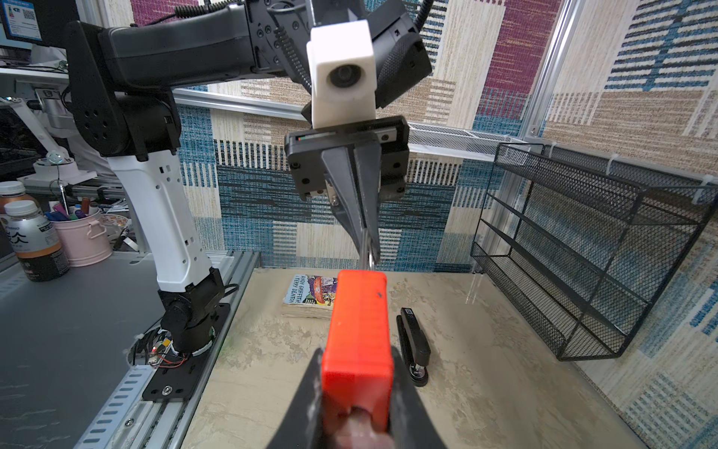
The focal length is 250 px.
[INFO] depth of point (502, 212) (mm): 778
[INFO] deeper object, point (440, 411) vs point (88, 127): point (440, 411)
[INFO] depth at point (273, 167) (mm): 683
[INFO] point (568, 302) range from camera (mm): 558
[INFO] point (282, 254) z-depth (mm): 784
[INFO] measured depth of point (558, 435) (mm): 410
